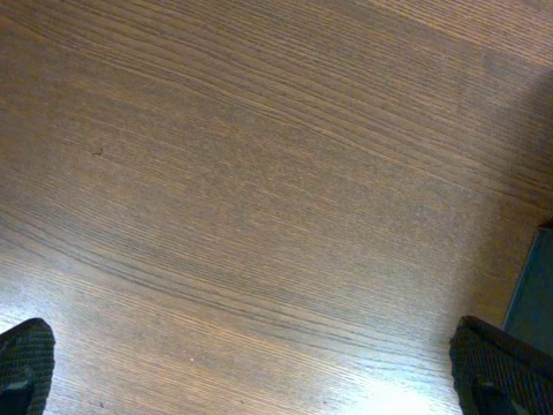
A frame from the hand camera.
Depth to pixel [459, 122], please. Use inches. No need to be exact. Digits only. 12
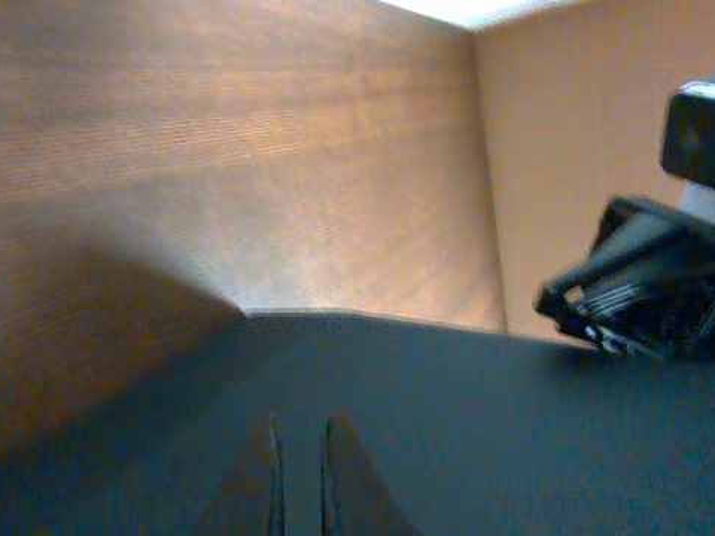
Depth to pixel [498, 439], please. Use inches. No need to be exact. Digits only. 7
